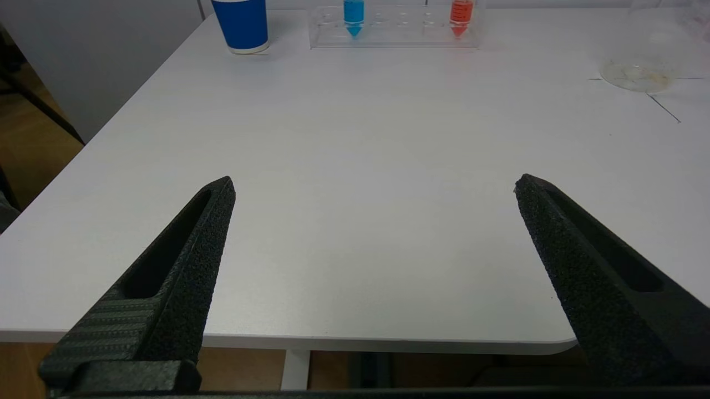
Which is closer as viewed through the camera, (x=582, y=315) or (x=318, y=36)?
(x=582, y=315)

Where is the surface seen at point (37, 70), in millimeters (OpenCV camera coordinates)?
(-711, -287, 804)

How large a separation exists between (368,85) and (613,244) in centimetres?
38.2

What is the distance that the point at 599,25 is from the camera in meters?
0.561

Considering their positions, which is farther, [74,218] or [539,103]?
[539,103]

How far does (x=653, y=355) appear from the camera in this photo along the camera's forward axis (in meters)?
0.064

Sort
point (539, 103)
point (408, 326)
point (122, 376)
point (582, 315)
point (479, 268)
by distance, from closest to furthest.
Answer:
point (122, 376), point (582, 315), point (408, 326), point (479, 268), point (539, 103)

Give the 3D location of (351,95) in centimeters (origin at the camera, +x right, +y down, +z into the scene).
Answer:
(0.0, -11.9, 41.9)

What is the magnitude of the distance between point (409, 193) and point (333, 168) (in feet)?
0.242

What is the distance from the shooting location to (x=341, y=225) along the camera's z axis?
0.277 m

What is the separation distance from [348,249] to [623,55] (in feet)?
1.502

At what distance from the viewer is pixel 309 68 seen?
471mm

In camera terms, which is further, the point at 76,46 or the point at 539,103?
the point at 76,46

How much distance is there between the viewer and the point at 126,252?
265mm

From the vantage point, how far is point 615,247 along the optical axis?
0.271ft

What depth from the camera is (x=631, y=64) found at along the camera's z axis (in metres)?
0.440

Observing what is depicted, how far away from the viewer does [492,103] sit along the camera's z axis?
397mm

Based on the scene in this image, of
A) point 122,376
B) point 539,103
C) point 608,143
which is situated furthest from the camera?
point 539,103

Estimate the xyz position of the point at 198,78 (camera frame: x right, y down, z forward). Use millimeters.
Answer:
(-197, -153, 460)

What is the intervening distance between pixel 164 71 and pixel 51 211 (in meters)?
0.257

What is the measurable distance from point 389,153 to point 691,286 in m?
0.237

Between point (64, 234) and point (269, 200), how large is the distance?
0.160 metres

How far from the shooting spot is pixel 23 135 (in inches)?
66.89
